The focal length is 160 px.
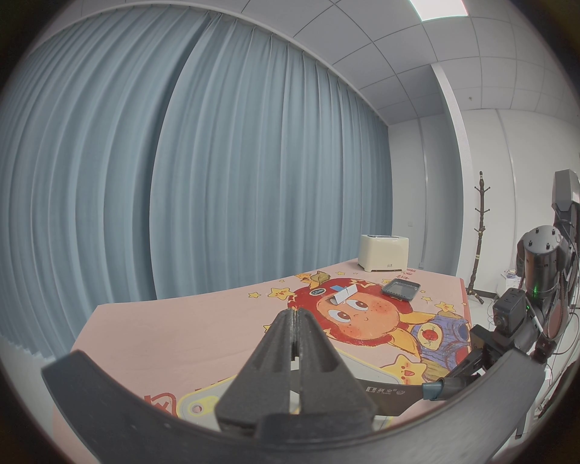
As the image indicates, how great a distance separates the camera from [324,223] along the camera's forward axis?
1.434 m

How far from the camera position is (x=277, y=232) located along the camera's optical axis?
111.8cm

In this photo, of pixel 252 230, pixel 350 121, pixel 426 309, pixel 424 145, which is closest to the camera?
pixel 426 309

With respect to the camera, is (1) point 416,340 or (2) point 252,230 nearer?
(1) point 416,340

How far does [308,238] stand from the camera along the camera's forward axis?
1.361 m

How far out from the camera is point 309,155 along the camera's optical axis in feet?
4.115

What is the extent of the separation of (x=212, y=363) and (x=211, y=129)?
1105mm

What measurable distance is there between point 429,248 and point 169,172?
327.6 cm

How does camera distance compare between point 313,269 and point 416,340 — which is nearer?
point 416,340

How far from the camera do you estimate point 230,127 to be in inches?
33.14

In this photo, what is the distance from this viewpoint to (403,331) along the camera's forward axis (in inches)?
10.01

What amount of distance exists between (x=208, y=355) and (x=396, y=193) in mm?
3157

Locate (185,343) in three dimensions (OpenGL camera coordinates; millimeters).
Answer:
(-190, -203, -215)

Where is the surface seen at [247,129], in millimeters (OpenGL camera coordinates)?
(-286, 700, -933)

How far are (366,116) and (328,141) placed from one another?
1.230m

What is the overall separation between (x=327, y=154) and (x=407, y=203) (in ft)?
6.291

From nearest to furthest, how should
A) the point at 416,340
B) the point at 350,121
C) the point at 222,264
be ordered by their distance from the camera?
the point at 416,340 → the point at 222,264 → the point at 350,121

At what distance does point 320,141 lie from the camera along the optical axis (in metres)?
1.314

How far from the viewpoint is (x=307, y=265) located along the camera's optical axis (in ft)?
4.579

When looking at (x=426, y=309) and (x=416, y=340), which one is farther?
(x=426, y=309)

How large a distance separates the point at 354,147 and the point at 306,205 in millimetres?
1080

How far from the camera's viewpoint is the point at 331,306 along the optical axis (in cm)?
38.6

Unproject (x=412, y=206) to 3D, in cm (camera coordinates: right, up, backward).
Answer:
(208.5, 44.1, -223.4)
